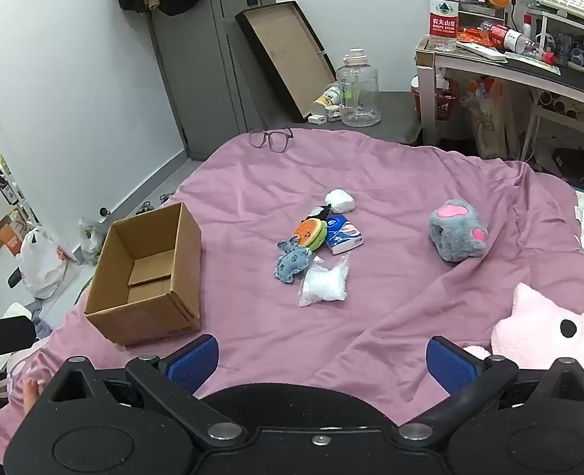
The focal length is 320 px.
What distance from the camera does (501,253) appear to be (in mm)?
440

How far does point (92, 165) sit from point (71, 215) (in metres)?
0.260

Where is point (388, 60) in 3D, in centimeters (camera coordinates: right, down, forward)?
(33.9, -66.2, 103.9)

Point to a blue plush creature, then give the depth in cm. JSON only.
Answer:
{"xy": [292, 264], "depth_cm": 46.8}

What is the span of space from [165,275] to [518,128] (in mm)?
1054

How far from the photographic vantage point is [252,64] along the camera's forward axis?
88.9 cm

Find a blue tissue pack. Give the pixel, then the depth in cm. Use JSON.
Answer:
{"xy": [344, 234], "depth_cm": 49.5}

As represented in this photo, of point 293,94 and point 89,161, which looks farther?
point 89,161

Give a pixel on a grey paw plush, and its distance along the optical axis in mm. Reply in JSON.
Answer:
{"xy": [458, 228], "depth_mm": 404}

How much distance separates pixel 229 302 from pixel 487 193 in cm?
50.3

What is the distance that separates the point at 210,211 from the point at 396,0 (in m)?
0.942

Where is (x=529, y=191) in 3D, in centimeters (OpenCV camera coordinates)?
(45.3, -9.7, 50.0)

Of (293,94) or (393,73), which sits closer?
(293,94)

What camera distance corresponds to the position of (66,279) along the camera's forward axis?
130.4 cm

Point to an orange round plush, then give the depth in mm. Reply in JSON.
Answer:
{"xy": [309, 232], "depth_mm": 492}

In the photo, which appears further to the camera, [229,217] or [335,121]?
[335,121]

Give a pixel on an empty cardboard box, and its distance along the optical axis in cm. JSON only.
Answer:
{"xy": [146, 276], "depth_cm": 54.5}

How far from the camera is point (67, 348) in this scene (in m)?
0.453

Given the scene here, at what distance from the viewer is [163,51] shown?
145.9cm

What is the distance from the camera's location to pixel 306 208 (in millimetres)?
600

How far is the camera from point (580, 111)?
654 millimetres

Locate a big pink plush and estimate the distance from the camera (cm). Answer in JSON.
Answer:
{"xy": [573, 342], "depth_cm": 23.8}

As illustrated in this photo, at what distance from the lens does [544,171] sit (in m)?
0.833
